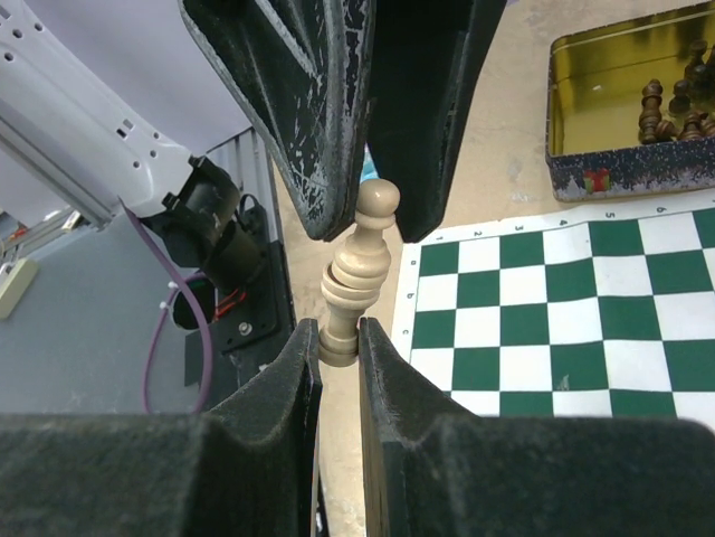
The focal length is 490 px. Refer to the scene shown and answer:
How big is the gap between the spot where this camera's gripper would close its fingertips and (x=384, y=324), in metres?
0.296

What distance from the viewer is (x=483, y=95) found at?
570 mm

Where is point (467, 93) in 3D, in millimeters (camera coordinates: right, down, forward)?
(27, -43, 120)

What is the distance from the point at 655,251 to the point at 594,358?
0.333 feet

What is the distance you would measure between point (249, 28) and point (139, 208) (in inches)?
13.47

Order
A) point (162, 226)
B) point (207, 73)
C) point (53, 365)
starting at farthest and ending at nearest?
point (207, 73) → point (53, 365) → point (162, 226)

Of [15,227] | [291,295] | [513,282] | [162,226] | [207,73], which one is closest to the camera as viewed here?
[513,282]

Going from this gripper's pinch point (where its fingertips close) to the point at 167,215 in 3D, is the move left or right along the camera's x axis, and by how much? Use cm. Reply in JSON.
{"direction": "left", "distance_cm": 16.3}

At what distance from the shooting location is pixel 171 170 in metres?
0.423

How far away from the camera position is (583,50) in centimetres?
48.3

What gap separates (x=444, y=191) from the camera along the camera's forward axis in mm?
124

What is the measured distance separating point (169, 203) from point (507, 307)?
0.995ft

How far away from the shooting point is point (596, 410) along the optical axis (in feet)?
1.078

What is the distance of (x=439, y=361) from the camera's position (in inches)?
15.66

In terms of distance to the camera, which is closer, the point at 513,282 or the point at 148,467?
the point at 148,467

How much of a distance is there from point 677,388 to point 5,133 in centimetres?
79.3

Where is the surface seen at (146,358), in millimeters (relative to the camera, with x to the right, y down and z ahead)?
(-238, 102, 538)

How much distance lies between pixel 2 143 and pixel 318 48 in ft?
2.386

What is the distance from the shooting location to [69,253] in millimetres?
760

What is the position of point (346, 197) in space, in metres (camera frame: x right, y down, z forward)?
(-0.002, -0.016, 0.110)

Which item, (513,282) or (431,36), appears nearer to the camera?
(431,36)

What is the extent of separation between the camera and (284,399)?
3.27 inches

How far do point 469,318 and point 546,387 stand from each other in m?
0.085

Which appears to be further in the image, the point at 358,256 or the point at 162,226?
the point at 162,226

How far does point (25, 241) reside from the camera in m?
0.864

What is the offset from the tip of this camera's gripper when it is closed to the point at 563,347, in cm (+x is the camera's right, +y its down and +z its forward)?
(15.9, 4.1, 21.3)

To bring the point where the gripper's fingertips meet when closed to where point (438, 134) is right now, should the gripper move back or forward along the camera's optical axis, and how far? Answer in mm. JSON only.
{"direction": "back", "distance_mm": 30}
